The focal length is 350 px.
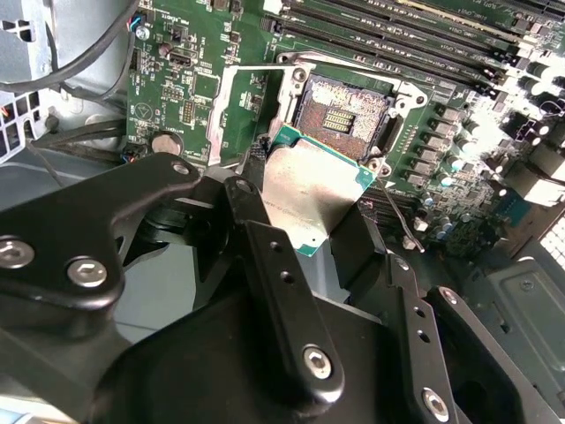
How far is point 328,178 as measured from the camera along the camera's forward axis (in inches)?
5.54

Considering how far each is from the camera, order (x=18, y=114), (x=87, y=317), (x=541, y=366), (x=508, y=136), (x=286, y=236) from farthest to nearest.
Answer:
1. (x=508, y=136)
2. (x=18, y=114)
3. (x=541, y=366)
4. (x=286, y=236)
5. (x=87, y=317)

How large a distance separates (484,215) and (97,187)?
11.42 inches

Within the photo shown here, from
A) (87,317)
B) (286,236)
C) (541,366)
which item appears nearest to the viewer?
(87,317)

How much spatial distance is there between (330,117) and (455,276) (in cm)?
16.9

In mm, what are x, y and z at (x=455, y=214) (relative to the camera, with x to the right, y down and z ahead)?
(142, 3, 284)

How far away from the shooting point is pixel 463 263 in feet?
0.99

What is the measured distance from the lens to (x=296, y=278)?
81mm

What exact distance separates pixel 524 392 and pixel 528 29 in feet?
0.69

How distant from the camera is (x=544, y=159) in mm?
239

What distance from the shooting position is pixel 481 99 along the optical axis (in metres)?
0.23

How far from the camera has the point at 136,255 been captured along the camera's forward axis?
10.3cm

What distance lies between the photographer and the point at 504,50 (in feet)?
0.68

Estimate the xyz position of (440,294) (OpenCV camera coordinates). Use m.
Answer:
(0.050, 0.027, 0.110)

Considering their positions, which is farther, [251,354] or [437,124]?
[437,124]

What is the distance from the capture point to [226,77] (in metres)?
0.23

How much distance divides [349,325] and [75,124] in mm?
266

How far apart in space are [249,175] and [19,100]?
191 millimetres

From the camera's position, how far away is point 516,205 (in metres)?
0.27

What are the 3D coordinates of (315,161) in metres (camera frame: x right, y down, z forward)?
(0.013, -0.019, 0.137)

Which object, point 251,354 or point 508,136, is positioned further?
point 508,136

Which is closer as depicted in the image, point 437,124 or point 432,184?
point 437,124

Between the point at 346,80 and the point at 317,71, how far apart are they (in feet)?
0.07
